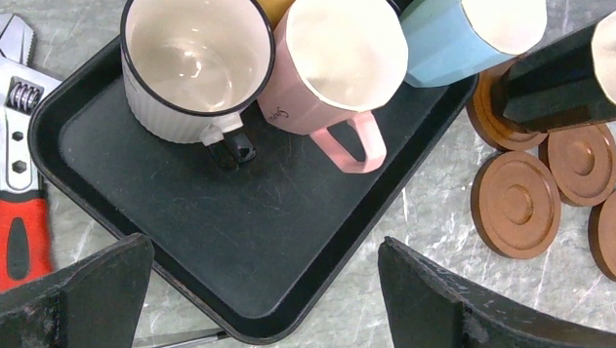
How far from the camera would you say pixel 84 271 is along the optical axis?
3.87 inches

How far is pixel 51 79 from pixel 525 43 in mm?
340

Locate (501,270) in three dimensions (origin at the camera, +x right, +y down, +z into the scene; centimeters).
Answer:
(19.3, 9.7, 43.0)

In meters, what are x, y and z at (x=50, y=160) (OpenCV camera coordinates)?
(-0.174, -0.009, 0.272)

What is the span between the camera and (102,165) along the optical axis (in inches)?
11.70

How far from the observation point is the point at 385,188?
37.2 centimetres

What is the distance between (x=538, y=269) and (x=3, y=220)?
1.583 ft

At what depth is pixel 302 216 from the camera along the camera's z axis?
0.353m

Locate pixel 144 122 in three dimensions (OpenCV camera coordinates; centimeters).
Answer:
(-11.5, -3.6, 29.1)

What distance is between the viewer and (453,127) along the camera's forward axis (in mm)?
430

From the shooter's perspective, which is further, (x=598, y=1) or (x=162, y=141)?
(x=598, y=1)

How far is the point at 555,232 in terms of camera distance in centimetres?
44.8

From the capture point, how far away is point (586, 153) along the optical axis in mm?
490

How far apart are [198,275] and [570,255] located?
40.0cm

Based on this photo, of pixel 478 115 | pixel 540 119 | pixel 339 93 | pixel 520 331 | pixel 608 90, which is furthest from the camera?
pixel 478 115

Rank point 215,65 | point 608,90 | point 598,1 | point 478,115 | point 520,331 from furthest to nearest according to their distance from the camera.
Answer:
1. point 598,1
2. point 478,115
3. point 608,90
4. point 215,65
5. point 520,331

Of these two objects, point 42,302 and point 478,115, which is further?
point 478,115

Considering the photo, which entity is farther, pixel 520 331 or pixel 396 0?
pixel 396 0

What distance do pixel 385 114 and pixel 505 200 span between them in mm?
155

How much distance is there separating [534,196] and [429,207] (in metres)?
0.126

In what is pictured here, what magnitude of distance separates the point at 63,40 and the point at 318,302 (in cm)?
28.4

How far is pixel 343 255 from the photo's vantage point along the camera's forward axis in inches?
13.36

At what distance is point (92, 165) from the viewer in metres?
0.295
